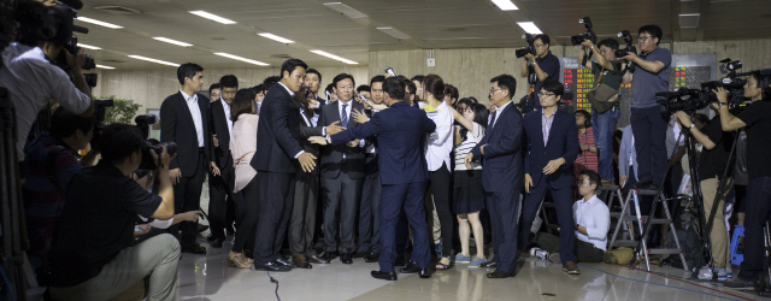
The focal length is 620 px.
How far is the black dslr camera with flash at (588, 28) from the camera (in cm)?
555.1
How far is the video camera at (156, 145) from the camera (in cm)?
287.7
